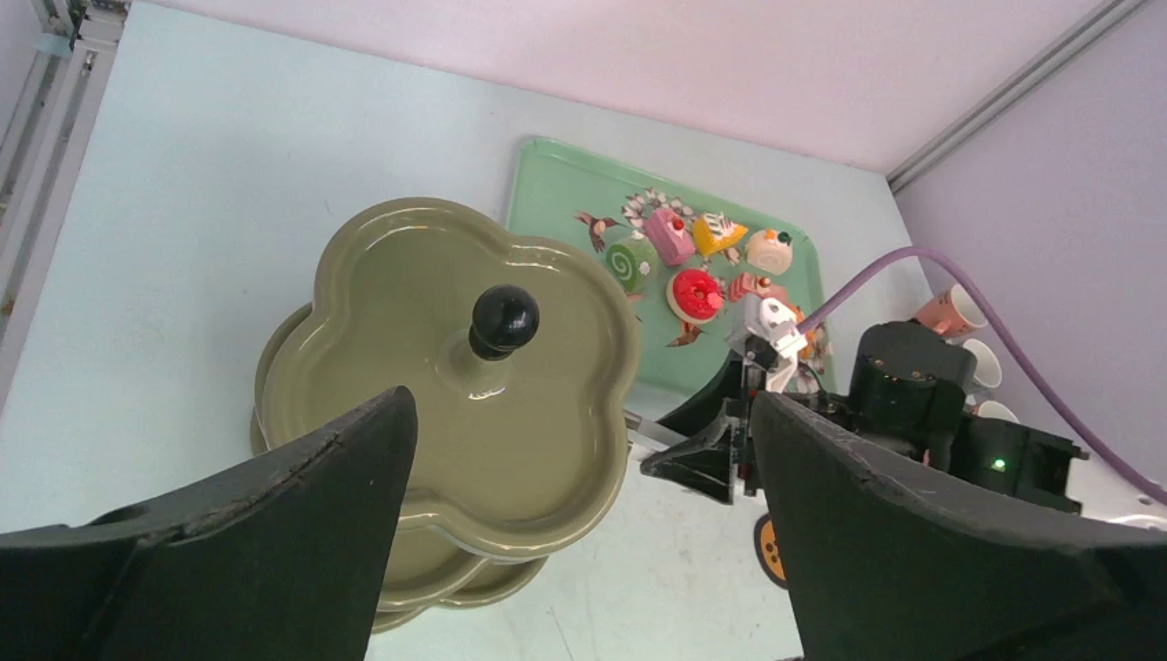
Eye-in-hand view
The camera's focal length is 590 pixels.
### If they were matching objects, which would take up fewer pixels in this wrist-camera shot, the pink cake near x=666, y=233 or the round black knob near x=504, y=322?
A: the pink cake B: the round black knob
A

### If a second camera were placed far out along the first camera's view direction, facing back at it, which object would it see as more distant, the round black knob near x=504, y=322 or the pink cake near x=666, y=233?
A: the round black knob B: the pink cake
A

